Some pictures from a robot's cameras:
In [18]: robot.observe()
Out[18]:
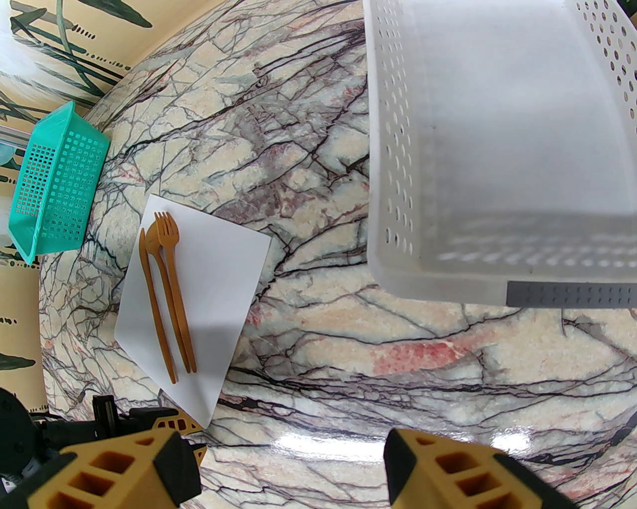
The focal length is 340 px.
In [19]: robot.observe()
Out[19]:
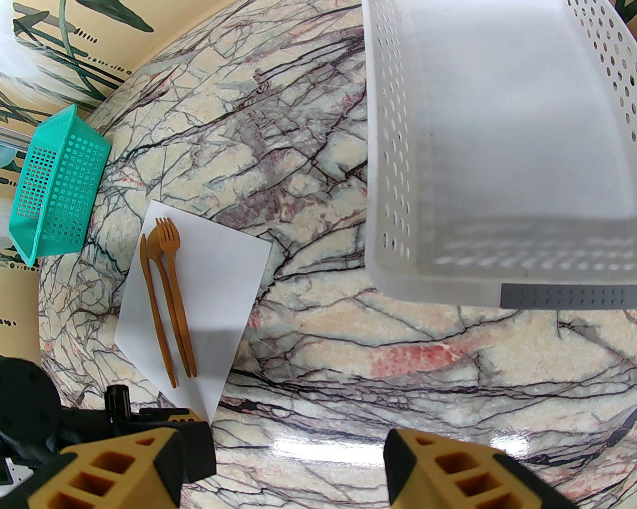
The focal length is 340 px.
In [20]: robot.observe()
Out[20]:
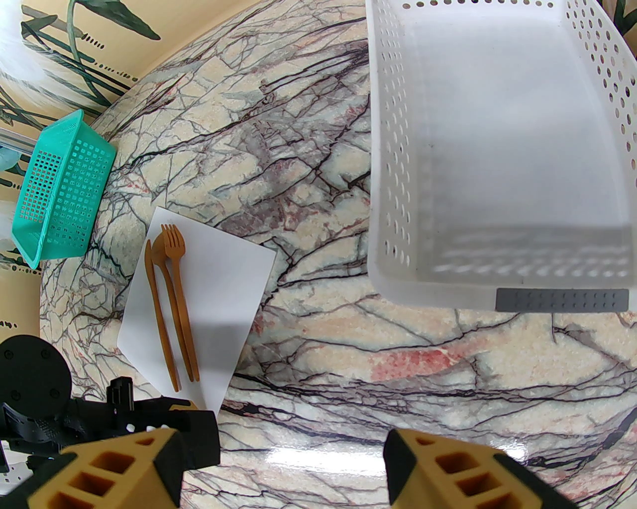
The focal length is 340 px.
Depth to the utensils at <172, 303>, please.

34.3 centimeters

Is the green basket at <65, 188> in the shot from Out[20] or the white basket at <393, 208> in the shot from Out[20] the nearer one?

The white basket

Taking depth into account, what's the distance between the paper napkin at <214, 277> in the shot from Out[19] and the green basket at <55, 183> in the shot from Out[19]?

31.3 centimeters

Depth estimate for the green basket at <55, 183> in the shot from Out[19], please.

39.3 centimeters

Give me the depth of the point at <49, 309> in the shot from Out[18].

56.7 centimeters

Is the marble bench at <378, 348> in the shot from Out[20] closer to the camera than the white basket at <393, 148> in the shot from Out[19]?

No

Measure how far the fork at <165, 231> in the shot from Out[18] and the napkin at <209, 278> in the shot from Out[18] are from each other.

7.6 centimeters

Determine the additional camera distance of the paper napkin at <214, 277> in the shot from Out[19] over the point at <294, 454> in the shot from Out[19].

6.8 centimeters

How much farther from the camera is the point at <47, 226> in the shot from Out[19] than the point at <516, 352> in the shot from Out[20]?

21.9 centimeters

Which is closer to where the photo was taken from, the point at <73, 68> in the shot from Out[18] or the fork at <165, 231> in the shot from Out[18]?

The fork at <165, 231> in the shot from Out[18]

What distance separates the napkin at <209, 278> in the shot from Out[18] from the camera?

31.2 centimeters

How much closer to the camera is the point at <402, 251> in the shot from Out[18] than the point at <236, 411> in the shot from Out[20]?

10.6 centimeters

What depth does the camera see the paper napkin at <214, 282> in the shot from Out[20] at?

32.3 centimeters

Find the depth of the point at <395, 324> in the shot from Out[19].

22.1 centimeters

